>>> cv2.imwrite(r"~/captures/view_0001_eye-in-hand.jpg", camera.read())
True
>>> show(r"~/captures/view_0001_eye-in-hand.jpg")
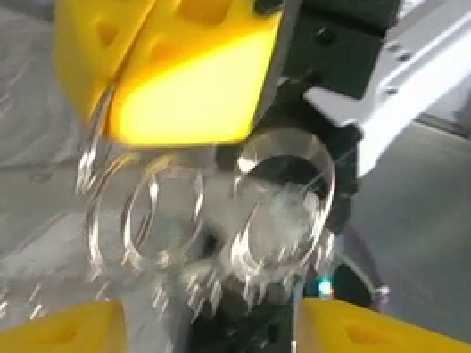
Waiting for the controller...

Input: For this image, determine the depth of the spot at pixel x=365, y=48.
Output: 19.8 centimetres
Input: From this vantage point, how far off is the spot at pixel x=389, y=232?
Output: 62.2 centimetres
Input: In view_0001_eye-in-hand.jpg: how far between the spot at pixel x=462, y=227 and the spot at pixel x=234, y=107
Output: 55.8 centimetres
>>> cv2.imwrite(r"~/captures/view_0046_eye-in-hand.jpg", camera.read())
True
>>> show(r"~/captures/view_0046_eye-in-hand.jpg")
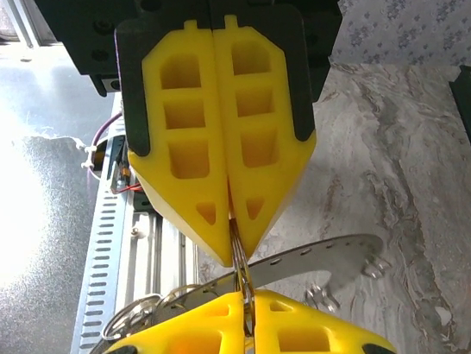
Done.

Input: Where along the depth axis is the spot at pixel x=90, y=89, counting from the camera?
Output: 59.5 centimetres
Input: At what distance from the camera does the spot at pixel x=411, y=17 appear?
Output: 71.0 centimetres
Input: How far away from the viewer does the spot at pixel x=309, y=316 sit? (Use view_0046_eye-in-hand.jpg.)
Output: 7.4 centimetres
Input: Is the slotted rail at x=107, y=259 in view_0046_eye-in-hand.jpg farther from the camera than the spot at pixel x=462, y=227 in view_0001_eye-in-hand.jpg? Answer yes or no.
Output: No
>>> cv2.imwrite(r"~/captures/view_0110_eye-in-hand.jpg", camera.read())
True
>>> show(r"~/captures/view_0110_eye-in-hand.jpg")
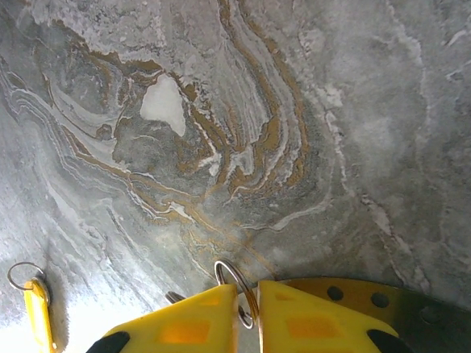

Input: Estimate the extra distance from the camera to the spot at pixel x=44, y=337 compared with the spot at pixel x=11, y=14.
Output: 2.6 centimetres
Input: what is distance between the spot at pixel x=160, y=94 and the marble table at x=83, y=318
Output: 12.1 centimetres
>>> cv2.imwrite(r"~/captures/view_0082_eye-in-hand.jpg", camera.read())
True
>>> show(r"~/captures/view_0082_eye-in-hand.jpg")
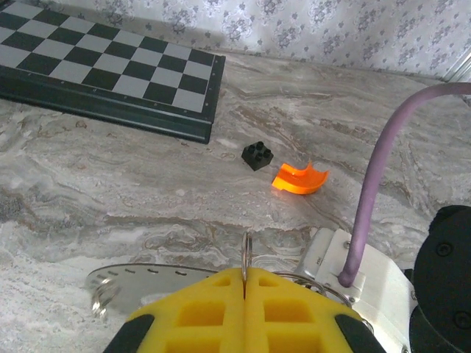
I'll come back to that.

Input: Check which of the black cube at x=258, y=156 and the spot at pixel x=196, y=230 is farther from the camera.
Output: The black cube at x=258, y=156
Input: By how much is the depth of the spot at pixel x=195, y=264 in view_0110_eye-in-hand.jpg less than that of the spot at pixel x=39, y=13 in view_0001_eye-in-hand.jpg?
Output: 64.7 centimetres
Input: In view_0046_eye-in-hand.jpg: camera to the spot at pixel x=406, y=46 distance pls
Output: 76.4 centimetres
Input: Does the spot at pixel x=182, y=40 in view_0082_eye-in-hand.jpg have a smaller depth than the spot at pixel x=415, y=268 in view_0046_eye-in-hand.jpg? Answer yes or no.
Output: No
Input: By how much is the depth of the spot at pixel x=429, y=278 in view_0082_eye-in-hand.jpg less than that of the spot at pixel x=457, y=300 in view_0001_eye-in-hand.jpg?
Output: 47.3 centimetres
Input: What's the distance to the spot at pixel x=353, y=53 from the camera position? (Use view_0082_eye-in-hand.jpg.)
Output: 69.9 centimetres
